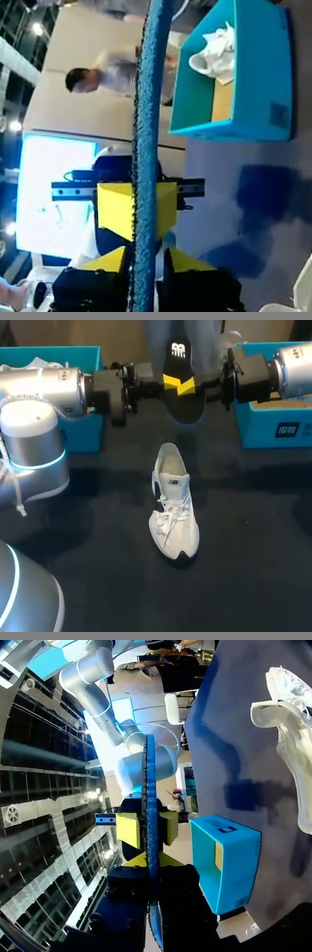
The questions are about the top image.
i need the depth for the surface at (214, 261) 0.57 m
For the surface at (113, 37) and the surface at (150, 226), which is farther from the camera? the surface at (113, 37)
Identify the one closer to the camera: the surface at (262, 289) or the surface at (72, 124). the surface at (262, 289)
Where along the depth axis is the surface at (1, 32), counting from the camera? 3.89 m
